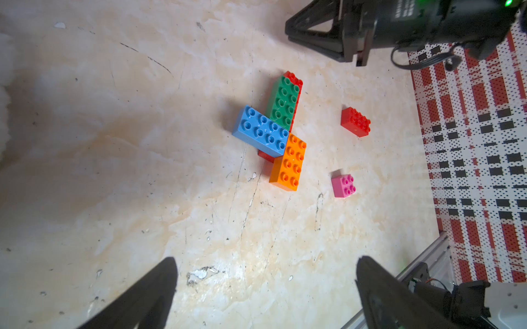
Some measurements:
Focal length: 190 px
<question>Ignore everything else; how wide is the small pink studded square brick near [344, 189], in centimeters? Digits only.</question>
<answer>3.6</answer>
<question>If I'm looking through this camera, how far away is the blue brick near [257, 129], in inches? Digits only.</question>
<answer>8.1</answer>
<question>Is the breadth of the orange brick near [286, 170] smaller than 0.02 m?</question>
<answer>no</answer>
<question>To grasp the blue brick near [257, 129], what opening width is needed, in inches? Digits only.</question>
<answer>1.4</answer>
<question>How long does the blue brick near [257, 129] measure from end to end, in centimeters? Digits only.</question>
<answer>6.4</answer>
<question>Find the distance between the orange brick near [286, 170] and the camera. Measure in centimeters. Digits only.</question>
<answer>22.5</answer>
